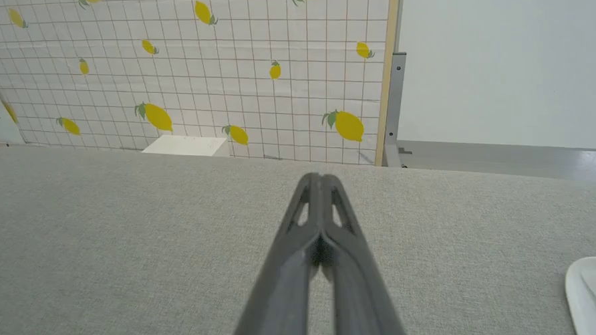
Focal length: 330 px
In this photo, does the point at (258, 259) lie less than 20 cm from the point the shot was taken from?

Nope.

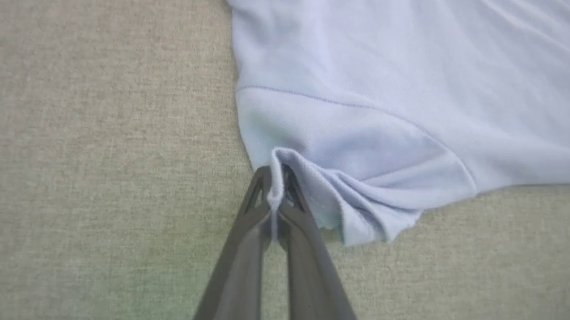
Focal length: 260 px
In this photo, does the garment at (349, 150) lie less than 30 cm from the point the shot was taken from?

Yep.

